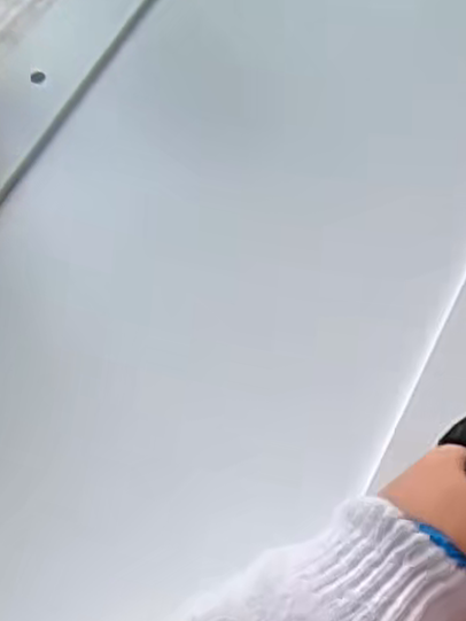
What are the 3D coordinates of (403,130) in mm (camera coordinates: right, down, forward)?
(126, -131, 645)

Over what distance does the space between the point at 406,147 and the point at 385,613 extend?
1.536 feet

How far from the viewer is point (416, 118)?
0.634 meters

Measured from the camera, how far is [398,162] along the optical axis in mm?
664

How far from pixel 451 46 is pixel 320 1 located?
92mm

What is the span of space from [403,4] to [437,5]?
2.1 centimetres

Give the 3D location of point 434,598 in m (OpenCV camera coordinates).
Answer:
(0.062, 0.089, 0.250)

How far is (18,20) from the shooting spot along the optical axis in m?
0.530

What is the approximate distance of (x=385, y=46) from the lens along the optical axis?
0.589 meters

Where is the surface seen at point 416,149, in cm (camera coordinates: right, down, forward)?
(13.7, -11.9, 65.4)

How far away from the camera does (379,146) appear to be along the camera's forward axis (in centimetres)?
65.7

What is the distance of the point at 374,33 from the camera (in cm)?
58.1

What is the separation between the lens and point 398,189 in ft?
2.233

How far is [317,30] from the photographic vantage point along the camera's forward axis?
58.7 centimetres

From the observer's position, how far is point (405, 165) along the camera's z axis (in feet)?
2.179

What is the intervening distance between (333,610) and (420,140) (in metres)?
0.467

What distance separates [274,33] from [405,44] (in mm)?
88
